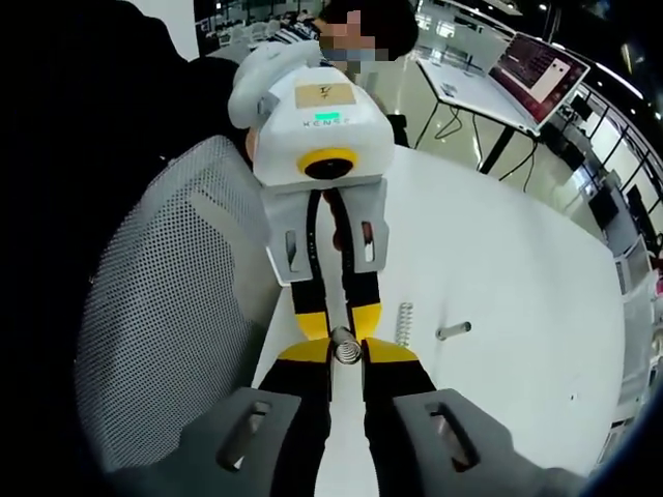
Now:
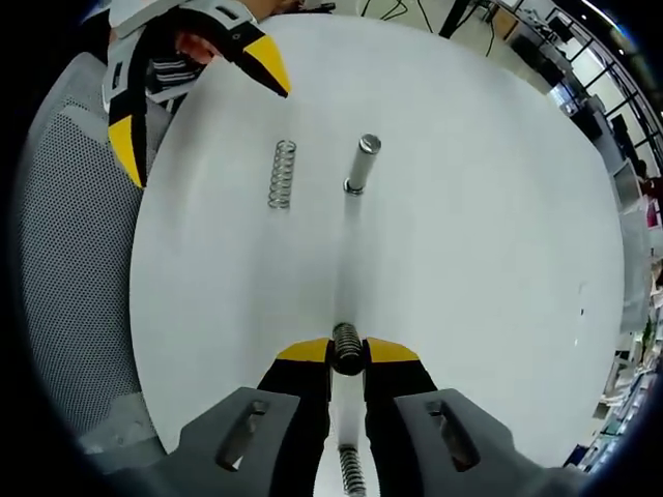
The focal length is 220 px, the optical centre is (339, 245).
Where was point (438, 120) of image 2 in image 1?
[491, 282]
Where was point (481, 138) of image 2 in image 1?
[514, 290]
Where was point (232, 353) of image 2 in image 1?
[356, 429]
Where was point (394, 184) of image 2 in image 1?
[462, 333]
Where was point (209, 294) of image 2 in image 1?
[347, 394]
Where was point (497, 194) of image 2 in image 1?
[518, 331]
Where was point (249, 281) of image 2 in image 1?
hidden
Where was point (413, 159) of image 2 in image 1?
[474, 316]
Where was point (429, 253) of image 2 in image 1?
[474, 372]
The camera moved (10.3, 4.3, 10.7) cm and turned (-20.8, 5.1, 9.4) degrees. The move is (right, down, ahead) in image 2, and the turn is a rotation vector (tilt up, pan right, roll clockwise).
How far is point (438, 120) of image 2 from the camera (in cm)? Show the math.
Same point in image 1: (491, 282)
Lens distortion: too large to triangulate
Depth by eye: about 18.1 cm
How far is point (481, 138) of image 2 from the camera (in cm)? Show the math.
Same point in image 1: (514, 290)
Lens distortion: too large to triangulate
Depth by eye: about 18.4 cm
